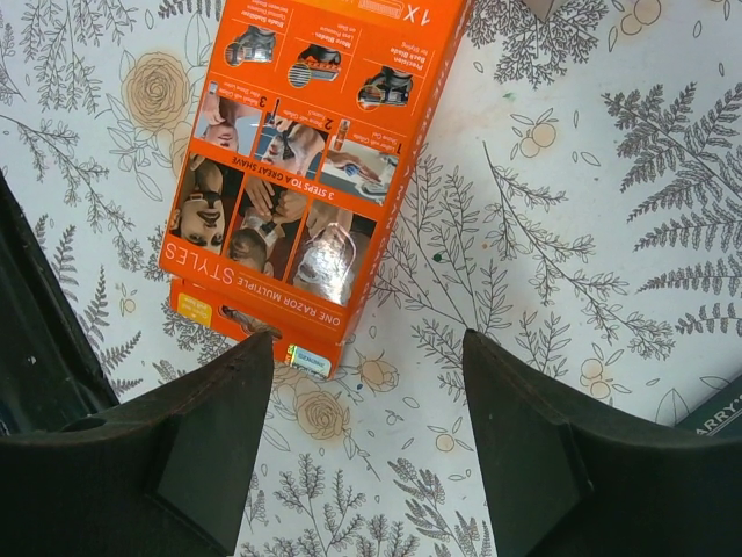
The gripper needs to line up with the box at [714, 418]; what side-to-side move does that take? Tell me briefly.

Around 139 mm right.

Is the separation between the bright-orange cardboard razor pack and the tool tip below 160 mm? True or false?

true

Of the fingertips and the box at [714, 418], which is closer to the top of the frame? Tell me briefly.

The fingertips are nearer the top of the frame than the box at [714, 418].

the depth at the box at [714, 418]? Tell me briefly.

Depth: 180 mm.

